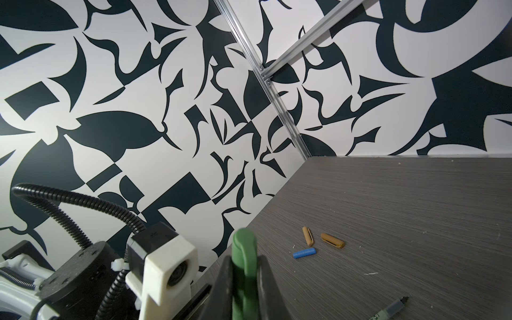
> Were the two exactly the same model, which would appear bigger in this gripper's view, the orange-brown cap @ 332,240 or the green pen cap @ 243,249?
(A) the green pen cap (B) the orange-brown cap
(A) the green pen cap
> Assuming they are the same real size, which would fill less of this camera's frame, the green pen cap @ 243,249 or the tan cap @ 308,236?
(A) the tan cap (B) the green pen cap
(A) the tan cap
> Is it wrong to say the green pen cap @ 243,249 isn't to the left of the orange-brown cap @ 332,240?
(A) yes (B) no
(A) yes
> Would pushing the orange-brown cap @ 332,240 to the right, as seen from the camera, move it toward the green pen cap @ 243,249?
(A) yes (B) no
(B) no
